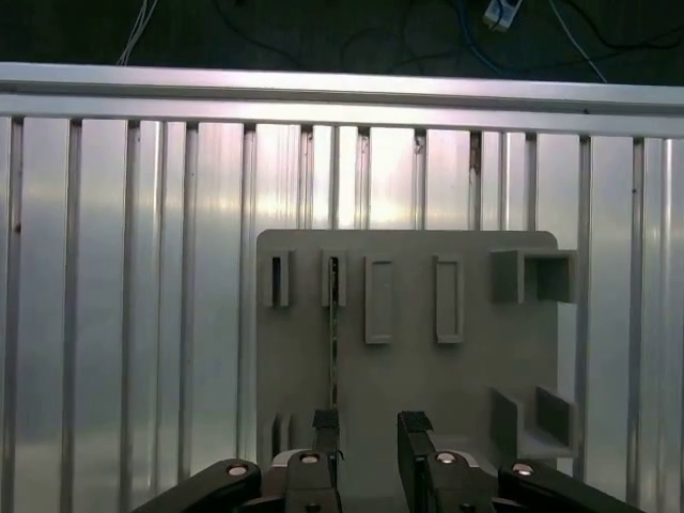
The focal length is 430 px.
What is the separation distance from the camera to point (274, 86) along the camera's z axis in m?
0.293

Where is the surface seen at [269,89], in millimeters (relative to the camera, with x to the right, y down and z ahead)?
(-49, -120, 293)

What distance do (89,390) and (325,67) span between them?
1.009 metres

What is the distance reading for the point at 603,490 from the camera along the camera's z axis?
297 mm

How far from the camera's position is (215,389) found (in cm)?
29.1

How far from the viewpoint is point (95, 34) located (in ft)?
3.556

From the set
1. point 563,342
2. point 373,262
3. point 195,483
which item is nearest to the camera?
point 195,483

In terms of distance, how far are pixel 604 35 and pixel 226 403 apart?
1348 mm

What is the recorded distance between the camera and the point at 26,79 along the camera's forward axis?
0.933ft

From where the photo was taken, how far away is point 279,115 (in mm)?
294

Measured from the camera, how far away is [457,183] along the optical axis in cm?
29.7

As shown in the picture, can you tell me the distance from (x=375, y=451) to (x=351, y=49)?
105.9cm

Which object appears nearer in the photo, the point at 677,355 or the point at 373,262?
the point at 373,262

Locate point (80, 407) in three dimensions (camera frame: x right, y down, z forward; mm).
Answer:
(-178, 99, 287)

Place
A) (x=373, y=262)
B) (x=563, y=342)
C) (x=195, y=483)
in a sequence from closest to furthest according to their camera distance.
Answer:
(x=195, y=483)
(x=373, y=262)
(x=563, y=342)

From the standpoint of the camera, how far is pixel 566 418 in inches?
10.09

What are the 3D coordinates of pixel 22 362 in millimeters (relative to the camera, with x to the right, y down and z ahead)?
(-217, 69, 286)

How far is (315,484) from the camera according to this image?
9.6cm

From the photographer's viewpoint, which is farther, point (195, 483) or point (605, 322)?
point (605, 322)

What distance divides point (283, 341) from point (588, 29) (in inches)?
50.71

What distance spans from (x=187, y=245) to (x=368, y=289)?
0.423ft

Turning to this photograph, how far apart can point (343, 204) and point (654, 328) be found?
24.1 cm
